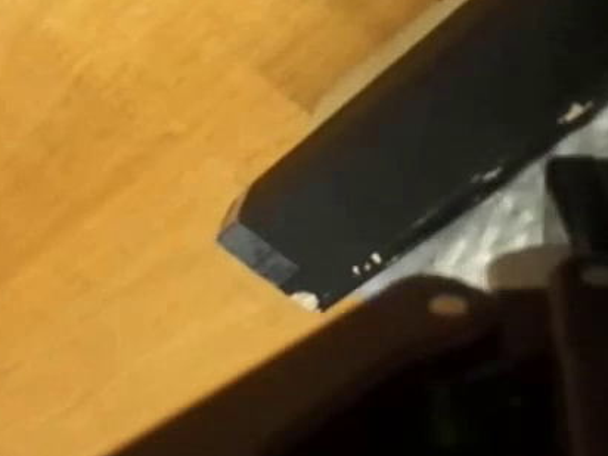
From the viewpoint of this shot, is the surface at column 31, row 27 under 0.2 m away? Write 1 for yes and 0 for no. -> 0
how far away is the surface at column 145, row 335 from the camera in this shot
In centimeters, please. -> 32.8 cm
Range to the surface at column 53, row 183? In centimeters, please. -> 29.7 cm
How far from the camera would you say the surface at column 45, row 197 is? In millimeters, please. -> 301 mm
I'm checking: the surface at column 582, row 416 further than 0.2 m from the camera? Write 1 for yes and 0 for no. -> 0
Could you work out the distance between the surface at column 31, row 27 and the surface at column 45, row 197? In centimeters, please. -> 5.4 cm
